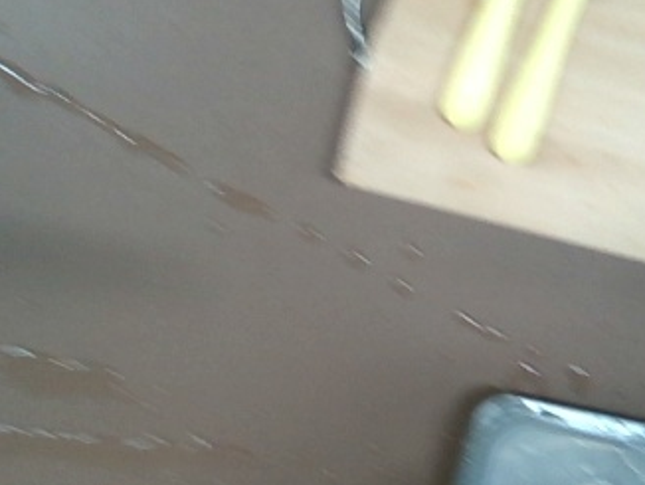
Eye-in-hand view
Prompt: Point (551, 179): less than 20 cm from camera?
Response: No.

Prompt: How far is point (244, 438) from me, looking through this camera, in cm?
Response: 45.6 cm.

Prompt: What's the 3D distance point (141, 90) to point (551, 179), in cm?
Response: 22.6 cm.

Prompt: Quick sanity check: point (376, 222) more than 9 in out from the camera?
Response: Yes.

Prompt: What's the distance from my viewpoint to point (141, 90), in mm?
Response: 421 mm.

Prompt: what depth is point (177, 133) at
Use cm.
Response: 42.5 cm.

